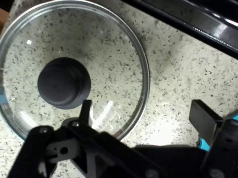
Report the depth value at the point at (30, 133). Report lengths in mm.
101 mm
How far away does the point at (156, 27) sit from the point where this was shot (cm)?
22.3 cm
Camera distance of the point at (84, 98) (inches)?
7.7 in
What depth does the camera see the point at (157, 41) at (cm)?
22.4 cm
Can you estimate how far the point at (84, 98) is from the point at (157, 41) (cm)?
11.3 cm
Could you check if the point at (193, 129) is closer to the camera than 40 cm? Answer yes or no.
yes
